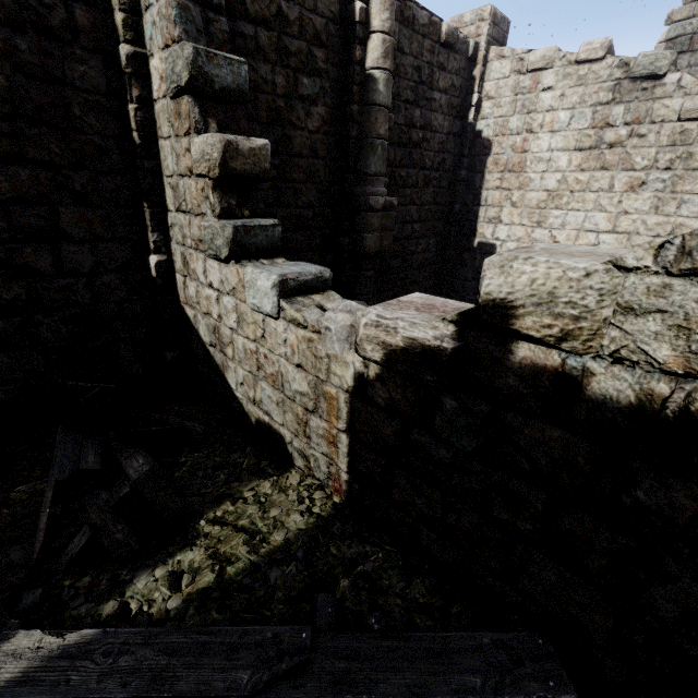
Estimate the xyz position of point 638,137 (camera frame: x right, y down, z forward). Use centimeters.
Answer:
(676, -493, 815)

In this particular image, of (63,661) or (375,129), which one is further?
(375,129)

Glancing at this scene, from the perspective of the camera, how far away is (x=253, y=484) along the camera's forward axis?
13.6 feet

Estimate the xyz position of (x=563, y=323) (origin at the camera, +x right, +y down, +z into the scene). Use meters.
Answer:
(1.16, -0.14, 1.89)

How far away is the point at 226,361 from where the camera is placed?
5145 millimetres

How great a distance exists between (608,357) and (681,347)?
0.92ft

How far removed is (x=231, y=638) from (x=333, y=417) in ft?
6.19

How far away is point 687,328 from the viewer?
5.20 ft

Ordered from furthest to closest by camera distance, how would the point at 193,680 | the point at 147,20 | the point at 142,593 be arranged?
the point at 147,20
the point at 142,593
the point at 193,680

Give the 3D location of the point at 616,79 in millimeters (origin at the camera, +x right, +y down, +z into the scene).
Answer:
(6275, -6326, 8180)

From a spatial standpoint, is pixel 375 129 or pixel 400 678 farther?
pixel 375 129

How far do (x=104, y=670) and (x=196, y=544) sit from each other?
1.17m

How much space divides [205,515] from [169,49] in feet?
17.9

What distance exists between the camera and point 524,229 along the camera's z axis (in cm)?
1030

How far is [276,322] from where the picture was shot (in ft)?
12.9

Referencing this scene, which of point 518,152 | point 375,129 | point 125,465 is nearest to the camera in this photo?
point 125,465

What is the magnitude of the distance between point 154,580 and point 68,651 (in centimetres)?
74

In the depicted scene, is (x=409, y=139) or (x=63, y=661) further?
(x=409, y=139)

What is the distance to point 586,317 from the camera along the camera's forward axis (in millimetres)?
1806

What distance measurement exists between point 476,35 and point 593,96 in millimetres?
3802

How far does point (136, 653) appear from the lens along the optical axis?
7.55 feet

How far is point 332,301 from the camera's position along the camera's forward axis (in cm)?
397

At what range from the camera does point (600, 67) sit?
8336 millimetres
